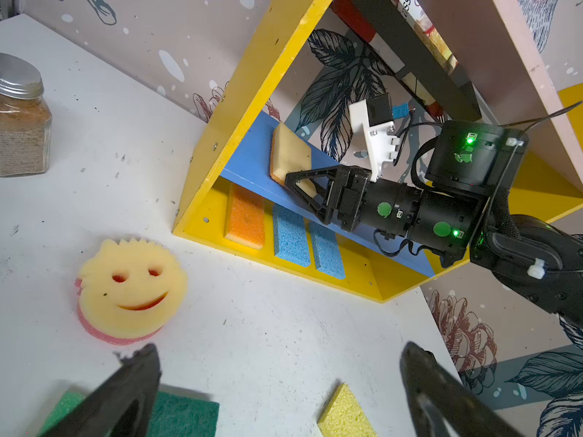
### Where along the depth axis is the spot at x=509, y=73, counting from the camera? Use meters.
about 0.284 meters

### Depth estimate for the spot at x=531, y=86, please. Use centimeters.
about 26.3 centimeters

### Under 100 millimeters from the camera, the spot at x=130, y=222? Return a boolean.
false

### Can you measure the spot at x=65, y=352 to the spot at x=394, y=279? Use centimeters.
about 59.7 centimeters

